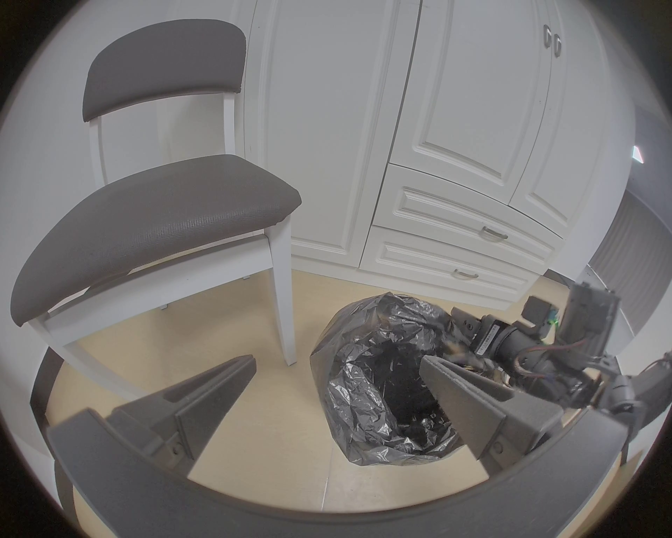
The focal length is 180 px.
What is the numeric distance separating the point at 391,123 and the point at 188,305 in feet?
2.674

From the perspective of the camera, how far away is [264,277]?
2.207ft

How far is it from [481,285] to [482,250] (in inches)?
7.31

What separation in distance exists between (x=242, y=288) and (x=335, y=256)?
14.13 inches

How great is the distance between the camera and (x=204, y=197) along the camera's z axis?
14.0 centimetres

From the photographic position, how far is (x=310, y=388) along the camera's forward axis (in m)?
0.408

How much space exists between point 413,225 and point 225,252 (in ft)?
1.637

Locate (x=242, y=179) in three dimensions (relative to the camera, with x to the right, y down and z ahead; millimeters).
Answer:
(-111, -106, 186)

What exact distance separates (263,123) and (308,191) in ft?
0.749

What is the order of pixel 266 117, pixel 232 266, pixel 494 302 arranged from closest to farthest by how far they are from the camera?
pixel 232 266 → pixel 266 117 → pixel 494 302

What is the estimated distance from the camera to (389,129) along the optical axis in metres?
0.360

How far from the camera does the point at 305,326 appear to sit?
1.790 ft

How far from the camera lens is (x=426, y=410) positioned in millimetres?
233

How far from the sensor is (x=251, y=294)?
60.3 cm

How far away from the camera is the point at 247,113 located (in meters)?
0.362

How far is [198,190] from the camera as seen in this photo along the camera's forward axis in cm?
15.4

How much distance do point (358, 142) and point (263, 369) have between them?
0.632m

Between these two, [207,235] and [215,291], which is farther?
[215,291]

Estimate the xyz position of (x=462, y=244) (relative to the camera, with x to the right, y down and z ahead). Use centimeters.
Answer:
(41.2, -8.3, 51.4)

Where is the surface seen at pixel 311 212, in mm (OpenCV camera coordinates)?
(-76, -177, 541)

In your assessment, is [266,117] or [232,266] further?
[266,117]

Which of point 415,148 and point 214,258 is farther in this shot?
point 415,148

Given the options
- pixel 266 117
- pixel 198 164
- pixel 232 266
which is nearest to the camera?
pixel 232 266
